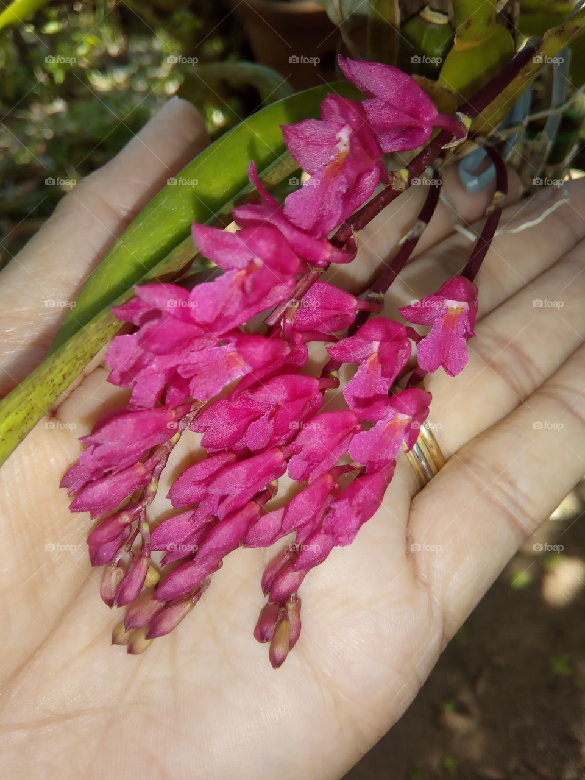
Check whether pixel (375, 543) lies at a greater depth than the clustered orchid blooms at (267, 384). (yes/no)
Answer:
Yes
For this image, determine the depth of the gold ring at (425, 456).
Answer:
About 20.5 cm
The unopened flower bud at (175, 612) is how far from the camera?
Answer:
About 17.8 cm
